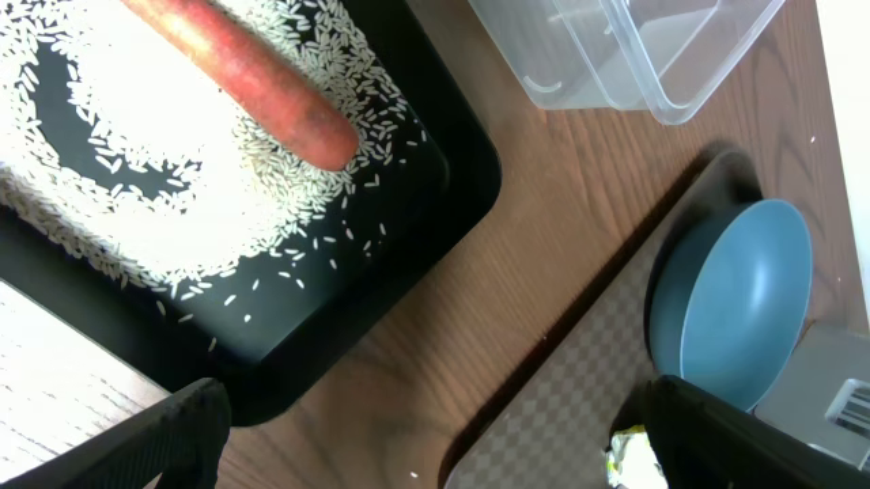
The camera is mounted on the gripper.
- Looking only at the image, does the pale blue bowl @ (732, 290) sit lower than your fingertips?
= no
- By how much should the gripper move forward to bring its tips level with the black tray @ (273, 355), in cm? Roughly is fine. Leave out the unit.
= 11
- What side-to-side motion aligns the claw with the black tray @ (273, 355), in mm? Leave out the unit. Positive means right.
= -86
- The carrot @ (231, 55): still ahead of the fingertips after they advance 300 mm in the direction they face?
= no
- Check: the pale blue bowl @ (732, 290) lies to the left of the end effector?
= no
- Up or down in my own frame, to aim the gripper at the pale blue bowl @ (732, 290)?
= down
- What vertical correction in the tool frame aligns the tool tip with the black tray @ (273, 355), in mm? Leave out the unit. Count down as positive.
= 82
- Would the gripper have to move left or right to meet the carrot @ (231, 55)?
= left
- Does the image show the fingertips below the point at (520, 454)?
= no
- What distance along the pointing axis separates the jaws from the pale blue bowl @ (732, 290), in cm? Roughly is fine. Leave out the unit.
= 30
